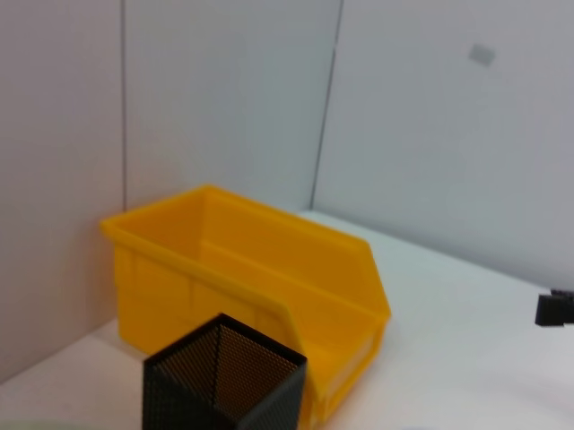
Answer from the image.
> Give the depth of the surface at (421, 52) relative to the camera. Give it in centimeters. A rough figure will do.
Depth: 72 cm.
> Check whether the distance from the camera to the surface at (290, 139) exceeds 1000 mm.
No.
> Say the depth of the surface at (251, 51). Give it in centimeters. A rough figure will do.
Somewhere near 60 cm.
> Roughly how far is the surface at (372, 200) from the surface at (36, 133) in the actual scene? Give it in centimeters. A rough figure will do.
approx 52 cm
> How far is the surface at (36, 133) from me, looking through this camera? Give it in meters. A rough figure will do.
0.40 m, roughly.
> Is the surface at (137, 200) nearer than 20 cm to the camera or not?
No.
